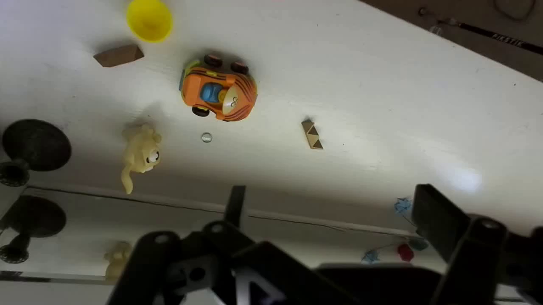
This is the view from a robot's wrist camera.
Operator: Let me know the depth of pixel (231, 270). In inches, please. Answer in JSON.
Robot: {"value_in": 3.9}
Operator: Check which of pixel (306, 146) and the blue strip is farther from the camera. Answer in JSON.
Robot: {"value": null}
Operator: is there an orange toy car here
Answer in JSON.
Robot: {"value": true}
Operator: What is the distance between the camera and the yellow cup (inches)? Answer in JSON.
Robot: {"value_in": 18.7}
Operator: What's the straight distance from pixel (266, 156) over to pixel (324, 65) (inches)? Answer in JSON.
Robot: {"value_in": 8.7}
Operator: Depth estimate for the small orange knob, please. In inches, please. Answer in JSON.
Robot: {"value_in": null}
